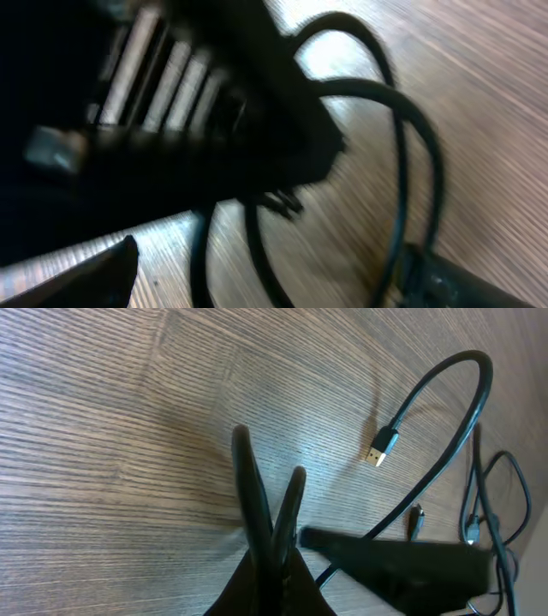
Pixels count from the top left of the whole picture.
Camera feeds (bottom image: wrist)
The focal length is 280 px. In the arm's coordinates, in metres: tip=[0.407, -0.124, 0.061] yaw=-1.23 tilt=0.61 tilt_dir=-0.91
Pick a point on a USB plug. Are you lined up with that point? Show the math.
USB plug: at (381, 449)
Where the gripper would land if lowered straight down: (199, 491)
Gap right in the picture ≈ 0.150 m
Gap up in the picture ≈ 0.007 m
Picture right, in the arm's axes = (cos(yaw), sin(yaw)) = (cos(-1.23), sin(-1.23)) = (0.334, -0.942)
Picture up, in the arm's axes = (-sin(yaw), cos(yaw)) = (0.942, 0.334)
Move = gap right * picture right + gap up * picture up = 0.150 * (0.334, -0.942) + 0.007 * (0.942, 0.334) = (0.057, -0.139) m
New position = tip + move = (0.407, -0.124) + (0.057, -0.139) = (0.464, -0.263) m
Distance to move = sqrt(0.057^2 + (-0.139)^2) = 0.150 m
Lined up (within 0.02 m)? 0.150 >= 0.02, so no
